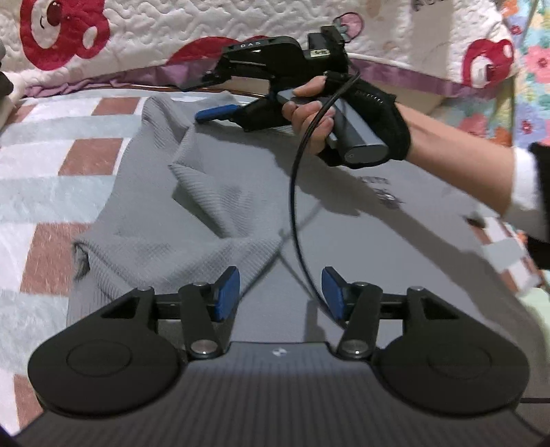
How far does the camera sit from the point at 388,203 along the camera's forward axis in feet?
1.081

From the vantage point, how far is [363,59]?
0.425 metres

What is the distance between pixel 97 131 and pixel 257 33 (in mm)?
302

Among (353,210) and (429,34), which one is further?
(429,34)

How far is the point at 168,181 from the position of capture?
0.744 ft

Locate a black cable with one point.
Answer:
[293, 192]

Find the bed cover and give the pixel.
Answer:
(51, 192)

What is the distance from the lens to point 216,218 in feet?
0.653

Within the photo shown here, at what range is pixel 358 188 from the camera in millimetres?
329

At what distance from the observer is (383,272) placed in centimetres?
24.0

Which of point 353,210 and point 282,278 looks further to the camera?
point 353,210

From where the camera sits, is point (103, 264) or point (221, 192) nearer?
point (103, 264)

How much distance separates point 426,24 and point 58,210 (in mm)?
699

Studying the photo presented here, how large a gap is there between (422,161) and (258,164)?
0.177 meters

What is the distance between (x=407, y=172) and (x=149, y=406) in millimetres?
476

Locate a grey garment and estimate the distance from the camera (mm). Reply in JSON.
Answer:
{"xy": [213, 192], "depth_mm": 201}

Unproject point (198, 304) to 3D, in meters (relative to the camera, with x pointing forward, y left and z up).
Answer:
(0.085, 0.028, -0.032)

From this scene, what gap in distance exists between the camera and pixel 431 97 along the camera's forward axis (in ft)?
1.736

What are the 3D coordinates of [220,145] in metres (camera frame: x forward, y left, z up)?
(0.291, 0.066, 0.082)

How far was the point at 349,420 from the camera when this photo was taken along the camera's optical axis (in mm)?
37
